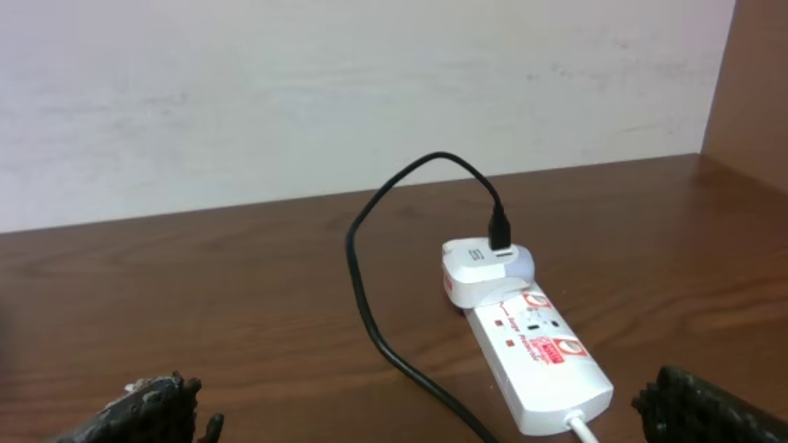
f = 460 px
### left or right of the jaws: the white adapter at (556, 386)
Right

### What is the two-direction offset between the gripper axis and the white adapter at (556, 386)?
9.1 cm right, 12.4 cm down

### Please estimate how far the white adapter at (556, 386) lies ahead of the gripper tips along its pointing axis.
Around 15.2 cm

